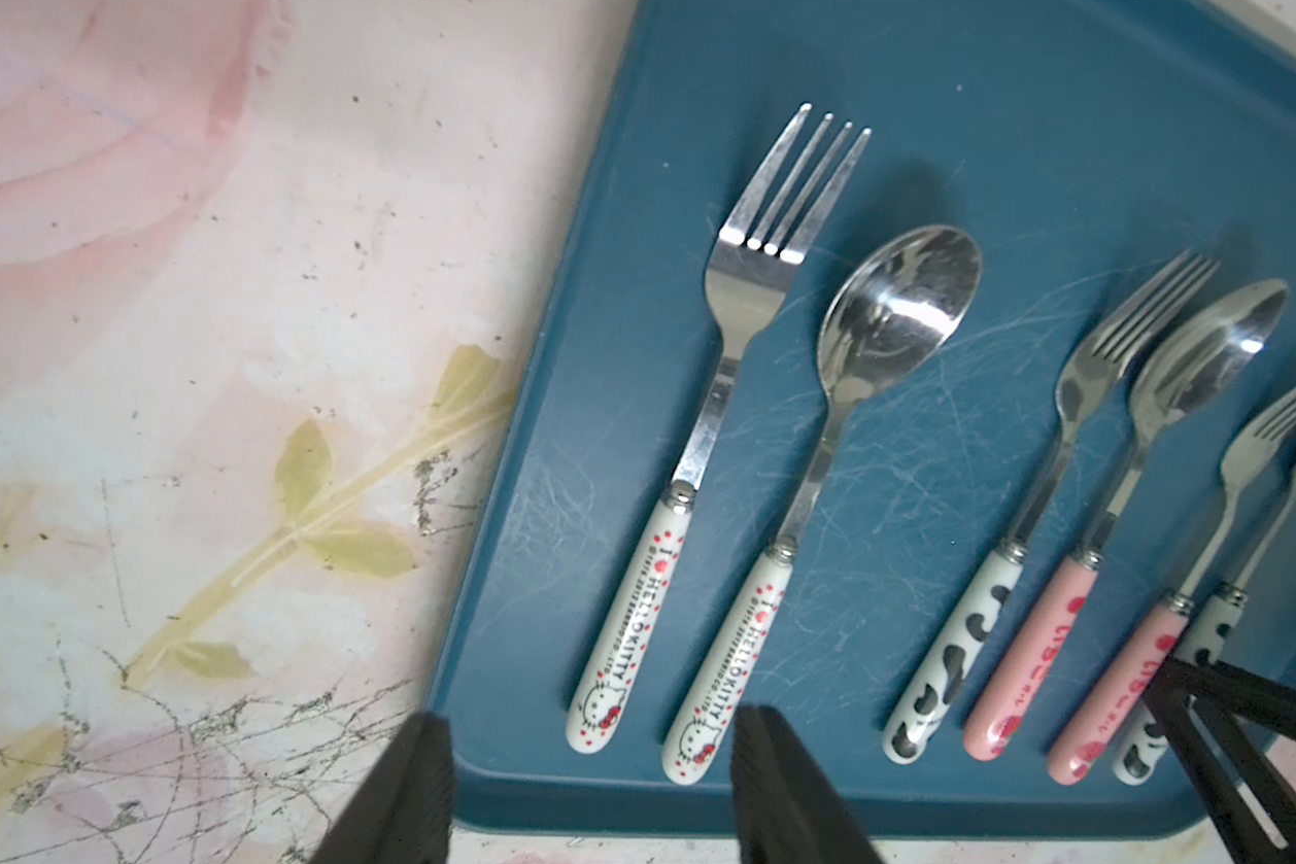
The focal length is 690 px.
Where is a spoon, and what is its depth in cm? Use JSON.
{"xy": [1213, 344], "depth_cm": 20.9}
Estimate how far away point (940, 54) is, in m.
0.168
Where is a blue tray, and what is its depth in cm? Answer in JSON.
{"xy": [1089, 122], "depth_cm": 18.4}
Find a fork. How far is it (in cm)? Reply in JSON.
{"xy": [1082, 744], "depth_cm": 27.8}
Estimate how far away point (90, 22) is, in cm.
13.1
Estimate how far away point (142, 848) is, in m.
0.201
